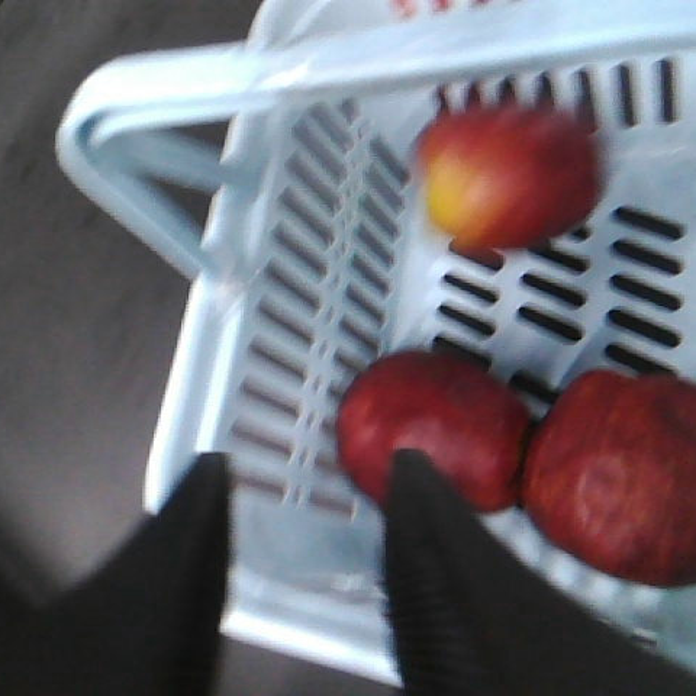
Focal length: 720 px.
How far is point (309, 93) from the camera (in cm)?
17.8
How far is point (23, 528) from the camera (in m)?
0.471
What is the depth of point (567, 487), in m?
0.253
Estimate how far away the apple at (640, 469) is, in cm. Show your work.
Actual size ≈ 7.4 cm
Endpoints: (607, 571), (672, 376)
Size in pixels = √((672 − 607)² + (571 − 376)²) = 206 px
Distance = focal length × actual size / size in pixels = 720 × 7.4 / 206 = 25.9 cm
